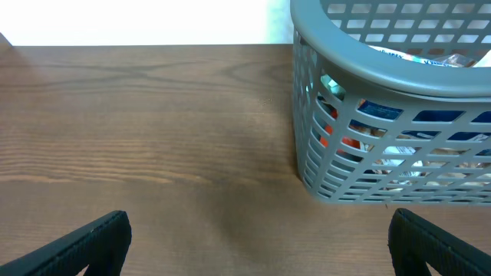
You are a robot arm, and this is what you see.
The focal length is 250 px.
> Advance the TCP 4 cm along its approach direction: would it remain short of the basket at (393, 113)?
Yes
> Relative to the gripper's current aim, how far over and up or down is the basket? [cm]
The move is 9.8 cm to the right and 1.4 cm up.
